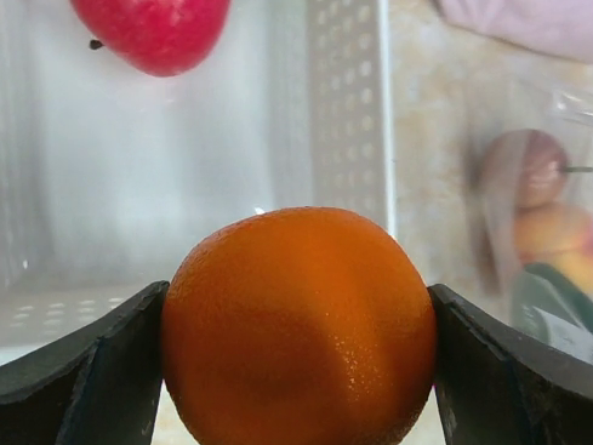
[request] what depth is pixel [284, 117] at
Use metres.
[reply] It's about 0.31 m away.
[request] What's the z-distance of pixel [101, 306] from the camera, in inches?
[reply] 10 in.
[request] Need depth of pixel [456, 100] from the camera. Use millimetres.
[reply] That's 376 mm.
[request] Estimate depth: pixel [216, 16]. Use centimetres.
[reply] Its depth is about 24 cm.
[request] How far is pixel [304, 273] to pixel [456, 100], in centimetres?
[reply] Roughly 31 cm.
